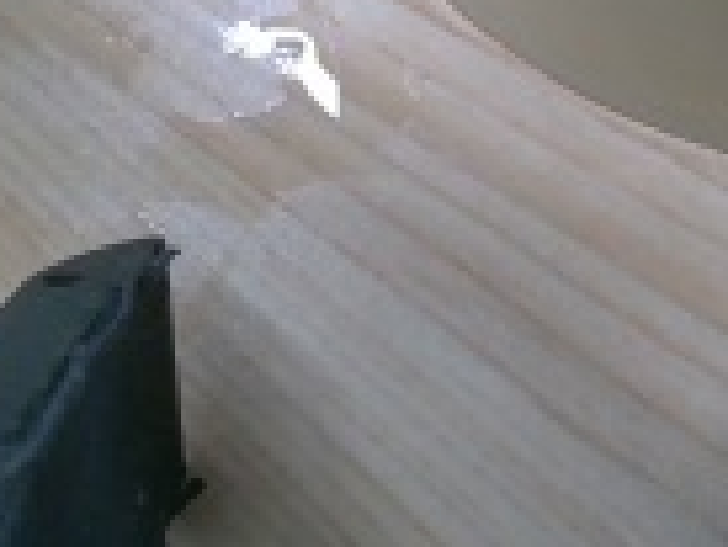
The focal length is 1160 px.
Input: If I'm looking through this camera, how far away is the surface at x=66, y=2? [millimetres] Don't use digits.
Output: one hundred thirty-six millimetres
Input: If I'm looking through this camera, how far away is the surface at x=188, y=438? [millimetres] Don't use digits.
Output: one hundred ten millimetres
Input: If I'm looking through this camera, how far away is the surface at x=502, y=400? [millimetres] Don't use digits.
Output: one hundred nine millimetres
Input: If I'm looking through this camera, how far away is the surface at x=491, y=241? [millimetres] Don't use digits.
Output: one hundred seventeen millimetres
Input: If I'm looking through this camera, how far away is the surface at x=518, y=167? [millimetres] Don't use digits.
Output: one hundred twenty-one millimetres
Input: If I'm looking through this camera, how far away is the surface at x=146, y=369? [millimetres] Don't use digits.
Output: eighty-five millimetres
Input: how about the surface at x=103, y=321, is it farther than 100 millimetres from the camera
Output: no
